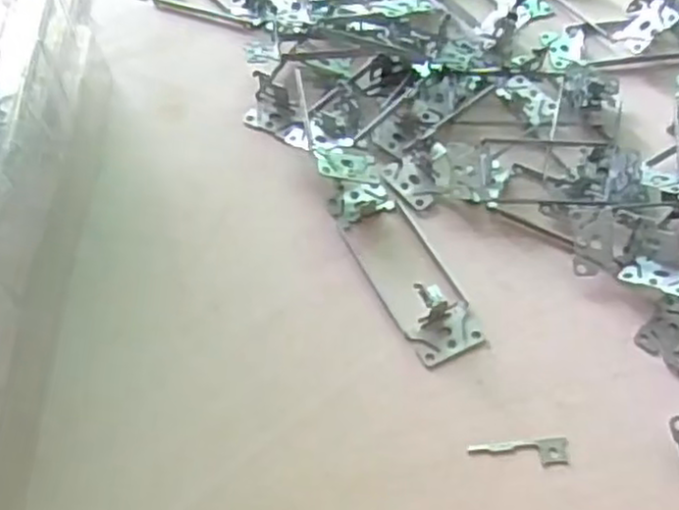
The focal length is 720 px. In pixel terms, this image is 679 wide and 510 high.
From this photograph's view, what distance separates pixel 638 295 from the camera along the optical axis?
35.0 cm

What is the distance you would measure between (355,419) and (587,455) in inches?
4.00

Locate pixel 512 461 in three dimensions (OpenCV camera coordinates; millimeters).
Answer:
(74, 89, 308)

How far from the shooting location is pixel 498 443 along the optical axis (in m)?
0.311

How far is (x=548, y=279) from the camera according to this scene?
14.08 inches

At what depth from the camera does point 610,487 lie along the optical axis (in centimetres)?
30.4

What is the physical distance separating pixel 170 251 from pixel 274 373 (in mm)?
88

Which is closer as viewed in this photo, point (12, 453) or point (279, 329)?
point (12, 453)

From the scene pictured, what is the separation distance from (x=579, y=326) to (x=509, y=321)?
1.35 inches

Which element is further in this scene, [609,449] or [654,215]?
[654,215]

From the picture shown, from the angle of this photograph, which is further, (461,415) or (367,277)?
(367,277)

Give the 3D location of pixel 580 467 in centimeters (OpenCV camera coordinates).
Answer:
(10.3, 9.1, 30.9)

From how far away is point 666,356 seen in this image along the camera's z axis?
335 millimetres

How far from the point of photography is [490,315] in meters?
0.344

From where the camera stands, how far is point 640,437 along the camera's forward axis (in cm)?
31.6

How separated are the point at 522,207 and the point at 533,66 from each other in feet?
0.315

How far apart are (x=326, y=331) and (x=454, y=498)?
0.095m

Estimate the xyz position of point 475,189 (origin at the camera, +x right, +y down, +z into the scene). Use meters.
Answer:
(0.070, -0.034, 0.373)

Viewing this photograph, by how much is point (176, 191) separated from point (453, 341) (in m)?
0.169

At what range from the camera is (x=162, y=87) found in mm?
429

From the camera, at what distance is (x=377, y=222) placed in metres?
0.373
